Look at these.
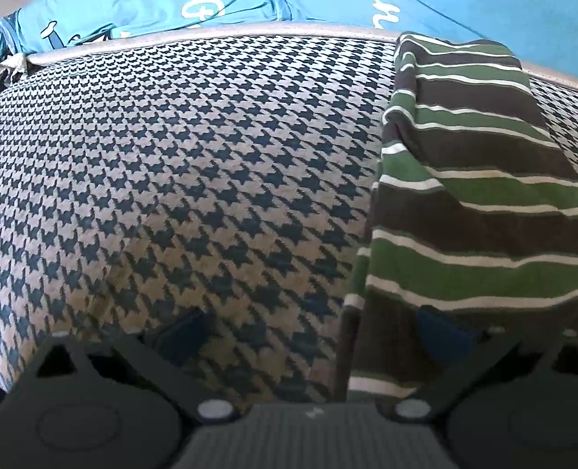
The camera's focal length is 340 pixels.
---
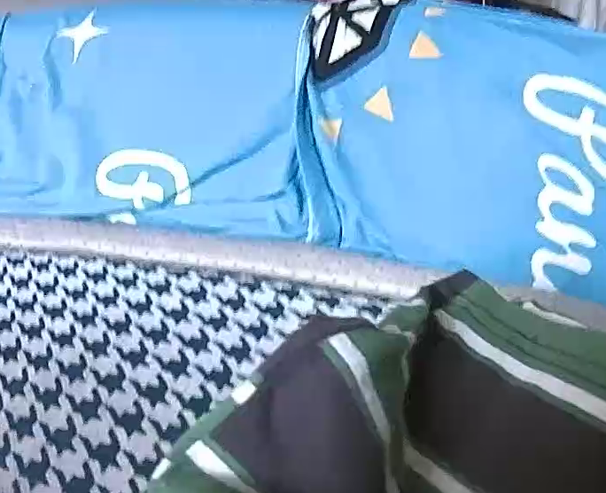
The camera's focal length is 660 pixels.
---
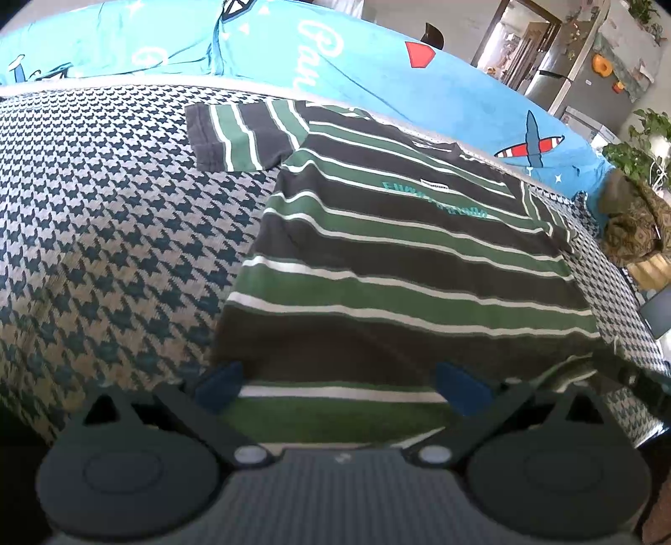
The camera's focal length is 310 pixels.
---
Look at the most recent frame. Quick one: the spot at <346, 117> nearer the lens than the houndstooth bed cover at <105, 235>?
no
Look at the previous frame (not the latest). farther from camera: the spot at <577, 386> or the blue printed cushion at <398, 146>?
the blue printed cushion at <398, 146>
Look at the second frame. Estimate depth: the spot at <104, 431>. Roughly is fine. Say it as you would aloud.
two hundred eighty-seven millimetres
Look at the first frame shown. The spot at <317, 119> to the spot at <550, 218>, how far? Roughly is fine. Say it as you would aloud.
two hundred one millimetres
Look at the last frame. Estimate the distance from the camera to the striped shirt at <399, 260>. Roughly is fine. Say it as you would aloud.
two hundred forty-four millimetres
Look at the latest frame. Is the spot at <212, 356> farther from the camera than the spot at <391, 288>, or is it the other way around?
the spot at <391, 288>
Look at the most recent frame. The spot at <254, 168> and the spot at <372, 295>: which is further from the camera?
the spot at <254, 168>
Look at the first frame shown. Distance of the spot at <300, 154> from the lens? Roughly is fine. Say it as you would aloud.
two hundred forty-two millimetres
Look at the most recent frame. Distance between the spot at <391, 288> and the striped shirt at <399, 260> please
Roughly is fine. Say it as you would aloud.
thirty-eight millimetres
